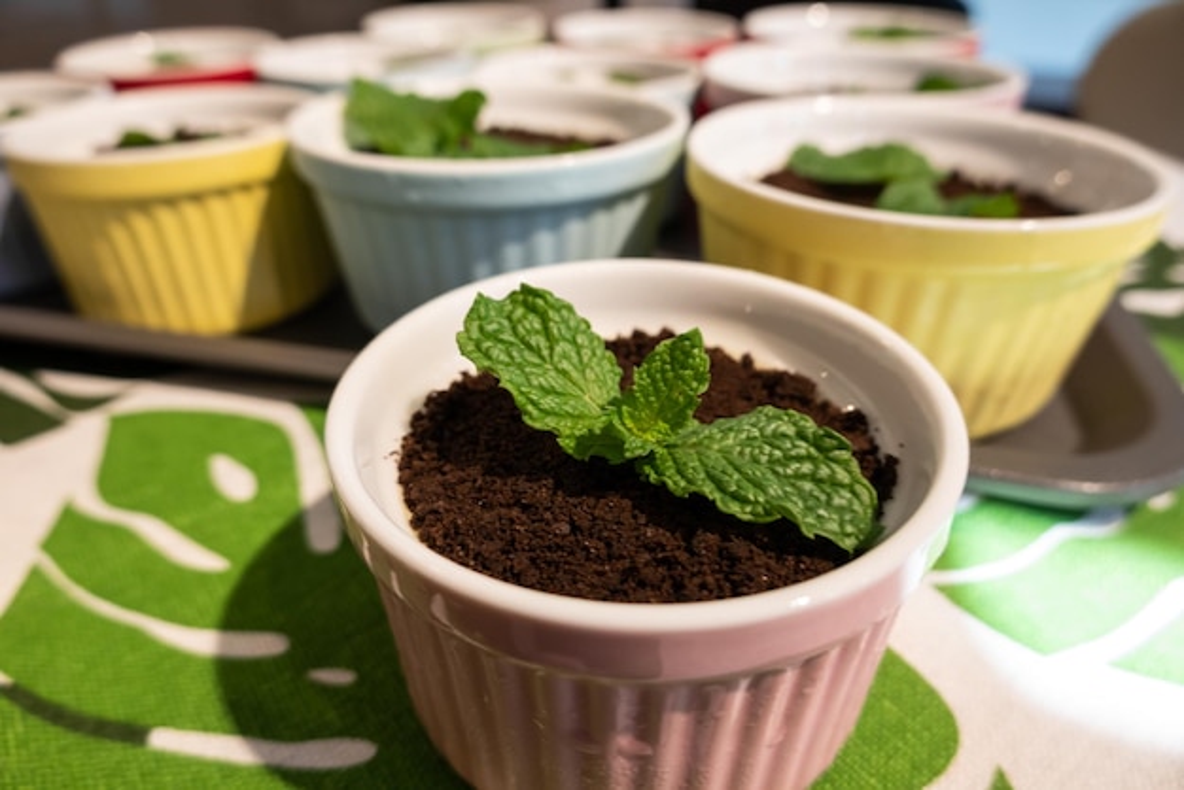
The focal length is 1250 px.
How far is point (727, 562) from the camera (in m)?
0.168
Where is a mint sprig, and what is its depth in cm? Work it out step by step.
Position in the image: (664, 420)
Endpoints: (464, 322), (872, 518)
Span in the image = √((872 - 464)² + (518 - 322)²) = 453 px
Actual span ≈ 6.6 cm
Depth = focal length · actual span / span in the image = 1250 · 6.6 / 453 = 18.2 cm
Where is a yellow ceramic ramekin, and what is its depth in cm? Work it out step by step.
Position in the image: (940, 261)
Endpoints: (687, 174), (1118, 276)
Span in the image = √((1118 - 687)² + (276 - 174)²) = 443 px
Actual span ≈ 8.5 cm
Depth = focal length · actual span / span in the image = 1250 · 8.5 / 443 = 24.0 cm
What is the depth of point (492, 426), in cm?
19.5
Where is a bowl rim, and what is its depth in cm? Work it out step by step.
Position in the image: (655, 611)
Endpoints: (331, 480), (961, 480)
Span in the image = 961 - 331 = 630 px
Actual span ≈ 7.8 cm
Depth = focal length · actual span / span in the image = 1250 · 7.8 / 630 = 15.5 cm
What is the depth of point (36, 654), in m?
0.207
